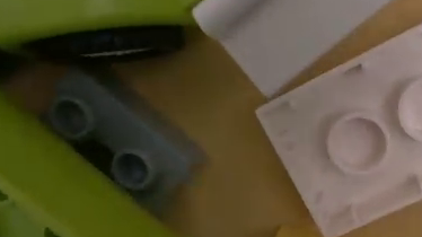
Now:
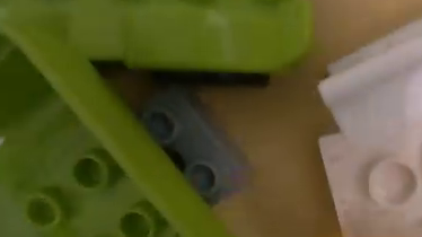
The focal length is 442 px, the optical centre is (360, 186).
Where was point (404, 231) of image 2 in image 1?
[384, 197]
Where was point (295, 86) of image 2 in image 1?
hidden
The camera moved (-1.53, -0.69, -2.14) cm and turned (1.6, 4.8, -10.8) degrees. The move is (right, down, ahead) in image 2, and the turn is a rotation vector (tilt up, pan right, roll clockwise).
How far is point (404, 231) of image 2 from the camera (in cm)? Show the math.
Match in image 1: (384, 197)
Lens distortion: small
Corrected for the turn = (384, 197) rotated by (-1.6, -4.8, 10.8) degrees = (344, 210)
Shift in x = 344 - 404 = -60 px
Pixels from centre = 344 - 360 = -16 px
Depth = (focal length * move right - pixels from centre * move ahead) / shift = (442 * (-1.53) - (-16) * (-2.14)) / (-60) = (-676.26 - 34.24) / (-60) = -710.5 / (-60) = 11.8 cm
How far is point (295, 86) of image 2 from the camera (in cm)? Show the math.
Match in image 1: hidden, so can't triangulate
Depth: about 12.0 cm
